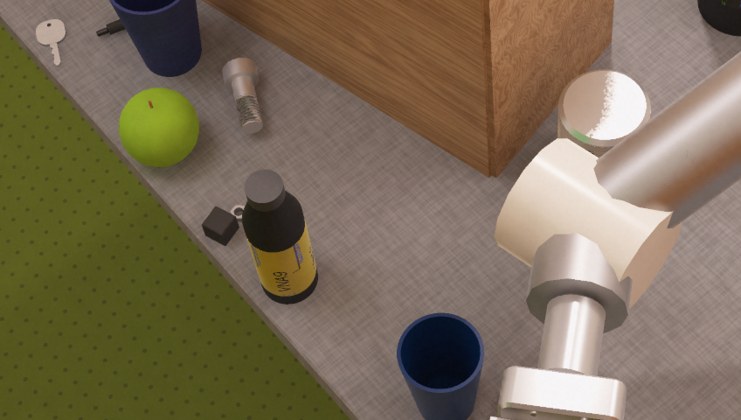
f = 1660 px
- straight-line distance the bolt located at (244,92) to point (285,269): 0.21 meters
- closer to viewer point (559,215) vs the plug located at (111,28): point (559,215)
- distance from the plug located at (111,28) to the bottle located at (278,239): 0.35 meters
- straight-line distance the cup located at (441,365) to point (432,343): 0.04 meters
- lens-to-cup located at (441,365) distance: 1.33 meters
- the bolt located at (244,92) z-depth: 1.47 meters
